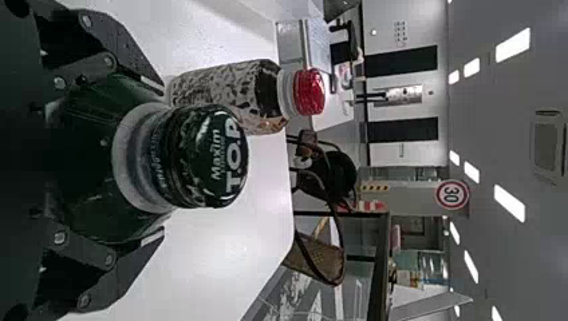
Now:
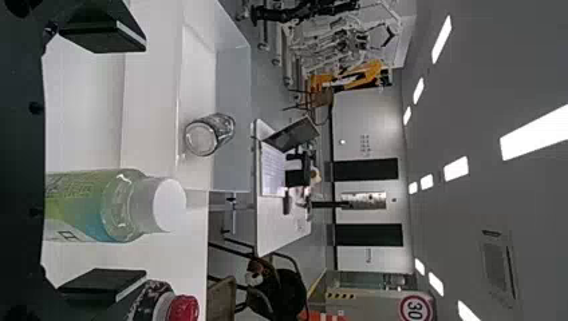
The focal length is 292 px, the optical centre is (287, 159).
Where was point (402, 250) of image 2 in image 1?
[437, 143]
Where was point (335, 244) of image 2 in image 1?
[368, 141]
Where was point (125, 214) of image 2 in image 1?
out of view
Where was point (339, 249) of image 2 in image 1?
[372, 146]
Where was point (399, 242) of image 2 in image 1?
[434, 136]
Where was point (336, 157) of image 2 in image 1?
[367, 50]
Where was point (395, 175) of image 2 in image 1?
[434, 65]
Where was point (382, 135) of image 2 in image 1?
[420, 20]
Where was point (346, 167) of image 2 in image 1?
[378, 61]
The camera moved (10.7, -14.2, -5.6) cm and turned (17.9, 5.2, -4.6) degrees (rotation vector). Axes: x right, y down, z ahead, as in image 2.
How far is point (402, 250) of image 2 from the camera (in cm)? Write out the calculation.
In image 1: (437, 143)
Lens distortion: small
Corrected for the turn = (437, 143) rotated by (-17.9, -5.2, 4.6) degrees = (407, 246)
Disparity in x = 407 - 402 = 5 px, too small to triangulate
Estimated depth: about 745.0 cm
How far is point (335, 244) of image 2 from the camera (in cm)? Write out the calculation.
In image 1: (368, 141)
Lens distortion: small
Corrected for the turn = (368, 141) rotated by (-17.9, -5.2, 4.6) degrees = (340, 239)
Disparity in x = 340 - 335 = 5 px, too small to triangulate
Estimated depth: about 760.4 cm
